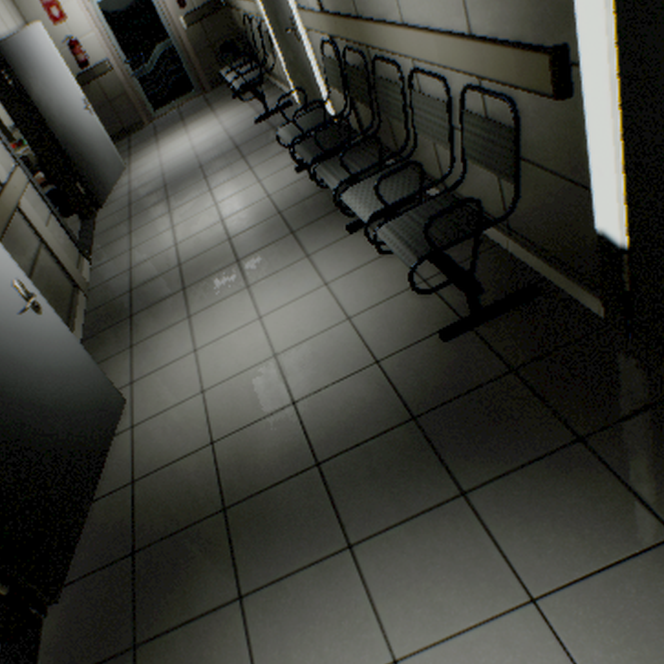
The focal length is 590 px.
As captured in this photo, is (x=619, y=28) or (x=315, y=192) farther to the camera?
(x=315, y=192)

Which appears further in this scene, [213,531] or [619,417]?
[213,531]

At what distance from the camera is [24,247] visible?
4.63 meters

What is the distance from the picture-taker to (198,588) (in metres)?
2.40

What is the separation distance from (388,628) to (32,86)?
23.8ft

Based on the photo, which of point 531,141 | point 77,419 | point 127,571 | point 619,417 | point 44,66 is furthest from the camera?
point 44,66

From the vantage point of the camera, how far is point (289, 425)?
3.02 meters

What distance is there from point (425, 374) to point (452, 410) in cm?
31

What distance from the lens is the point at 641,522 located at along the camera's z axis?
80.1 inches

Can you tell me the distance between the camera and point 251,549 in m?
2.47

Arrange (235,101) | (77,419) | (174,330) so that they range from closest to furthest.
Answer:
(77,419), (174,330), (235,101)

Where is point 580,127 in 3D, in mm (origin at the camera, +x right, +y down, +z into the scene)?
(923, -757, 2407)

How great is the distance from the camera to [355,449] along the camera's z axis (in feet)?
8.96

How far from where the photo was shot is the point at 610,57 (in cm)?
205

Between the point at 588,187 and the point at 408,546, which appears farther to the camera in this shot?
the point at 588,187

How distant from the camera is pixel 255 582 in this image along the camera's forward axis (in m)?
2.33

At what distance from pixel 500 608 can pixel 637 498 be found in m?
0.62

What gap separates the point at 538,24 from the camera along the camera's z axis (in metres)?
2.37

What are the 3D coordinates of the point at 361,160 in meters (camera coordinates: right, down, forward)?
(0.17, -1.15, 4.18)

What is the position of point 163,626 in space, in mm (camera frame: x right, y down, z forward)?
(-714, 1247, 2304)

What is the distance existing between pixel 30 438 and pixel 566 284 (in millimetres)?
2769

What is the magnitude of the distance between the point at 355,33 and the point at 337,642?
153 inches

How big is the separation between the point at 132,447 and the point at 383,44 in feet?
9.60
